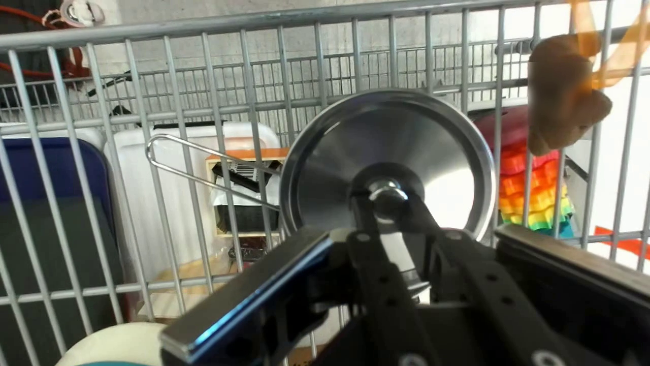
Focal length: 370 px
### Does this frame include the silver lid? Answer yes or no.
yes

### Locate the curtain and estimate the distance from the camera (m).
not in this picture

